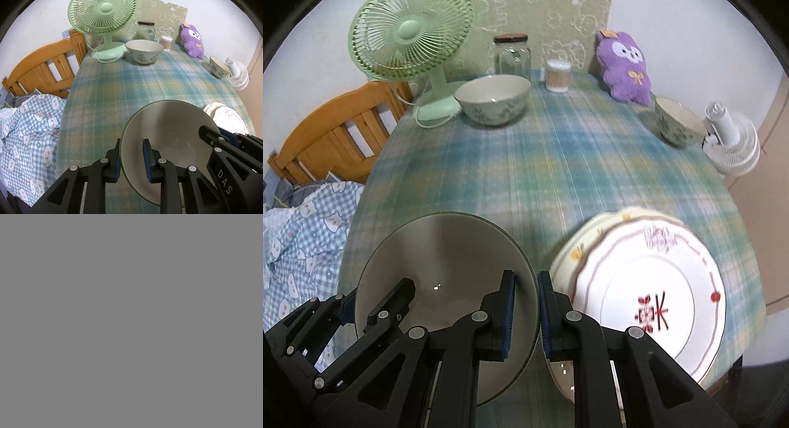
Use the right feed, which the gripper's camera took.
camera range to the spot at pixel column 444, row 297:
6 in
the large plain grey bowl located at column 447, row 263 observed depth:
6 in
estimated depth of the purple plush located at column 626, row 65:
12 in
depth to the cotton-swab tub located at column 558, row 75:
14 in
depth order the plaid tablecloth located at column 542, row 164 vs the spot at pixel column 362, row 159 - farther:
the spot at pixel column 362, row 159
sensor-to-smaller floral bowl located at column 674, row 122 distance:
10 in
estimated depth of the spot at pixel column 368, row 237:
9 in
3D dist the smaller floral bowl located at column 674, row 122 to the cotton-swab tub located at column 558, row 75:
10 in
